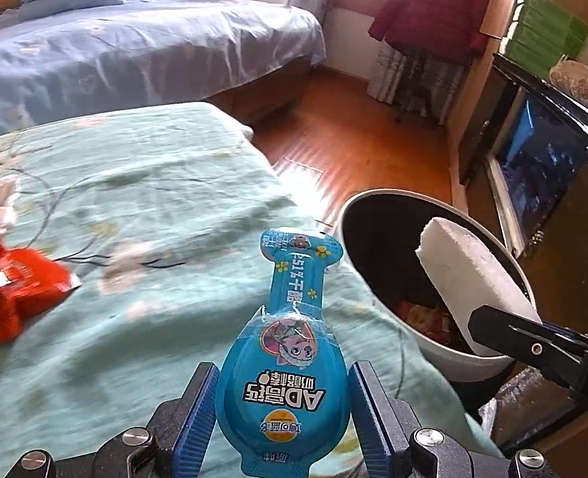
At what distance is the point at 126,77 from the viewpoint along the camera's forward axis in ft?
1.906

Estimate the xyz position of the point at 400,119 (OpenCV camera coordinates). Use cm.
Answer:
(64.4, -73.1, 202.6)

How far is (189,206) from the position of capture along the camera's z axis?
0.789 feet

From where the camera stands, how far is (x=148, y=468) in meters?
0.064

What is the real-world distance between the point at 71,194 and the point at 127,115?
146 mm

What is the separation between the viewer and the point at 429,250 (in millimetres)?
185

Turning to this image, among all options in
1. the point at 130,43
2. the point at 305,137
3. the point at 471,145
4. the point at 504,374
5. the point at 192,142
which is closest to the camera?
the point at 504,374

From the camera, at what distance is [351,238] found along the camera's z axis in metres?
0.317

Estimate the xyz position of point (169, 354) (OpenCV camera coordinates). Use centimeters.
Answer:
(-5.9, 5.3, 15.5)

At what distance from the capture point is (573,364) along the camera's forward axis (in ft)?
0.308

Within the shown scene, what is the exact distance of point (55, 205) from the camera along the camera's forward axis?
21.6 centimetres

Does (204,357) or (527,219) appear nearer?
(204,357)

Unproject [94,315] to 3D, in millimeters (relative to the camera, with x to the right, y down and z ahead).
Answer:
(-102, 37, 159)

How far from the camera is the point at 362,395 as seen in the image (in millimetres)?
94

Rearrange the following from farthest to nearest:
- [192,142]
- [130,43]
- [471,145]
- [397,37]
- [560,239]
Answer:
[397,37] → [471,145] → [130,43] → [560,239] → [192,142]

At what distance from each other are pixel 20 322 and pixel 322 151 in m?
1.385

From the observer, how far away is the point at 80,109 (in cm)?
49.8

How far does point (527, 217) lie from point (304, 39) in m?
1.170

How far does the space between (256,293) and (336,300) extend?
0.045 meters

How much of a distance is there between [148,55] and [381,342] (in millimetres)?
697

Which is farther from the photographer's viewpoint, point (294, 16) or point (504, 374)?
point (294, 16)

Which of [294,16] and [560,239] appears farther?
[294,16]

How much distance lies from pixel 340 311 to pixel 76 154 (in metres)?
0.257
